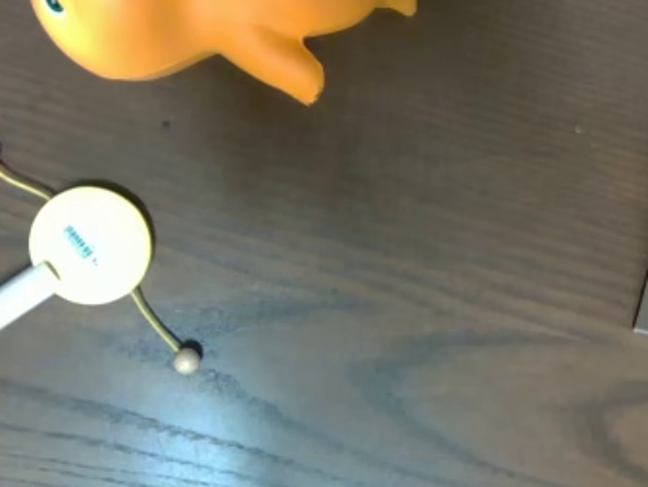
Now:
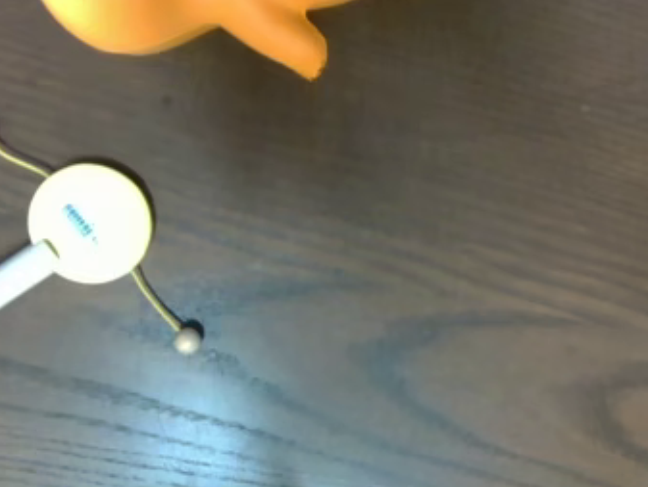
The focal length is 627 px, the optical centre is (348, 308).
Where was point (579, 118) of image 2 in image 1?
[572, 140]
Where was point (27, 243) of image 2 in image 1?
[28, 265]
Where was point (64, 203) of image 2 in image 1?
[65, 225]
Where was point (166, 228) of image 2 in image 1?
[165, 249]
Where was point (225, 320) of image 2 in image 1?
[224, 340]
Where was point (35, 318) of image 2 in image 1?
[35, 339]
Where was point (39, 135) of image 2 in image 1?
[41, 159]
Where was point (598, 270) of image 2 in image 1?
[593, 289]
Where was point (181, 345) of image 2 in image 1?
[180, 365]
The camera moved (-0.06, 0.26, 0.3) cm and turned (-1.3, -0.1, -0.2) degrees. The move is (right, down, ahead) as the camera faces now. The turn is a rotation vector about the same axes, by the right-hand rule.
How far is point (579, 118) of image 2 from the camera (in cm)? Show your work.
Match in image 1: (572, 140)
Lens distortion: small
Corrected for the turn = (572, 140) rotated by (1.3, 0.1, 0.2) degrees = (575, 125)
Shift in y = 125 − 118 = 7 px, too small to triangulate
Depth ≈ 28.9 cm
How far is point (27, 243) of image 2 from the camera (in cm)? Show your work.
Match in image 1: (28, 265)
Lens distortion: small
Corrected for the turn = (28, 265) rotated by (1.3, 0.1, 0.2) degrees = (29, 250)
Shift in y = 250 − 243 = 7 px, too small to triangulate
Depth ≈ 26.9 cm
